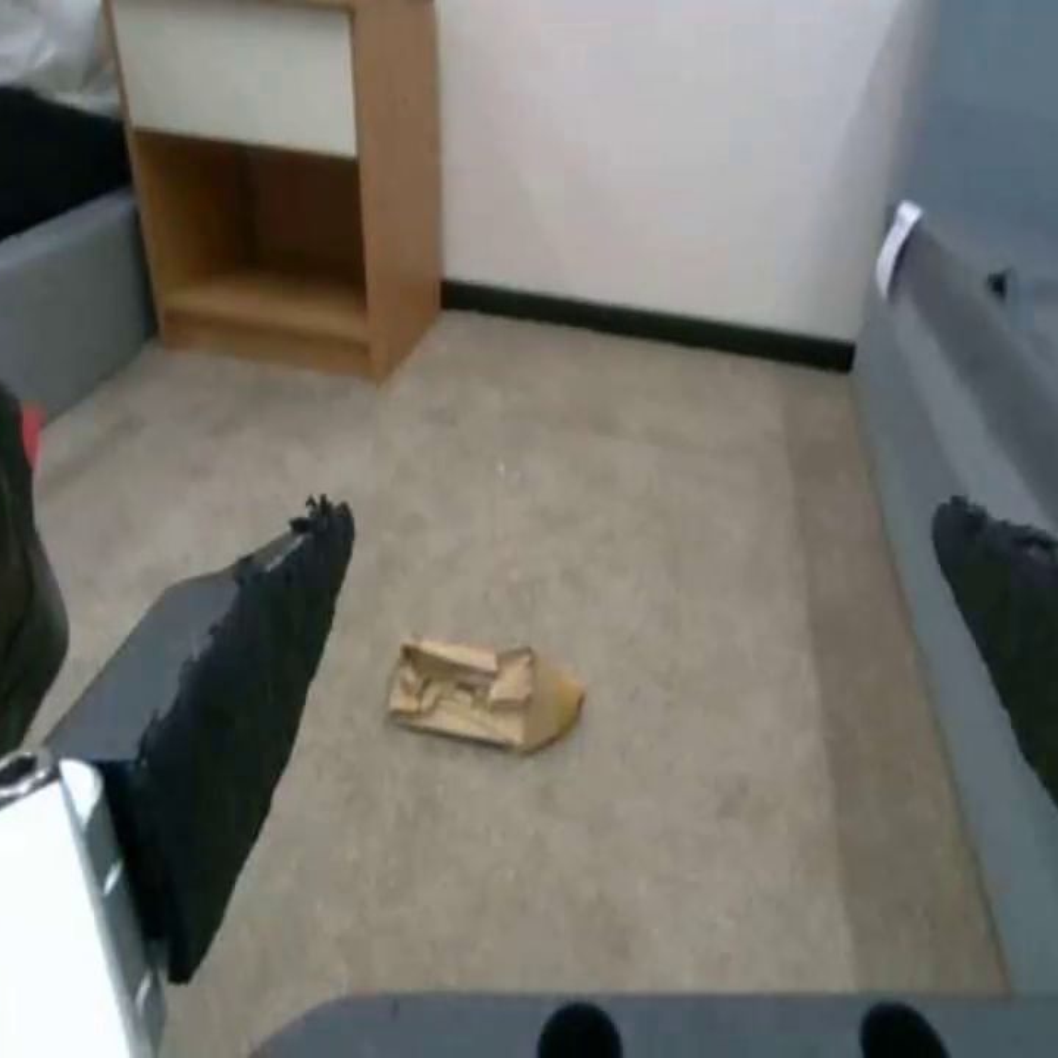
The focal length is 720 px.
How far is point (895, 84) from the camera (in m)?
1.21
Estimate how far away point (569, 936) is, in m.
0.55
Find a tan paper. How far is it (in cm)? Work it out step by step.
Location: (507, 700)
Opposite edges: (394, 670), (578, 712)
Size in the image = √((578 - 394)² + (712 - 670)²) = 189 px
Real size ≈ 17.5 cm
Distance = focal length × real size / size in the image = 720 × 17.5 / 189 = 66.7 cm
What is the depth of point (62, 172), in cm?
106.5
